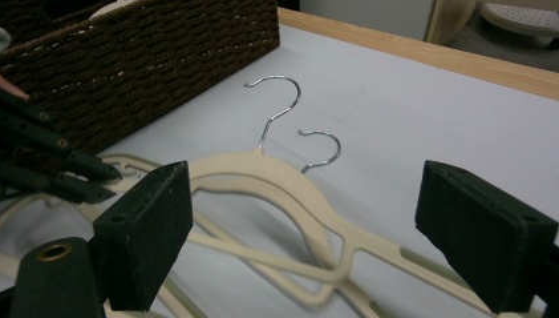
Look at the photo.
When the surface at (325,28) and the hooks at (287,109) are compared by camera distance, the farther is the surface at (325,28).
The Euclidean distance from the surface at (325,28) to the hooks at (287,109) measures 24.5 cm.
The picture puts the surface at (209,286) at a depth of 20.8 cm.
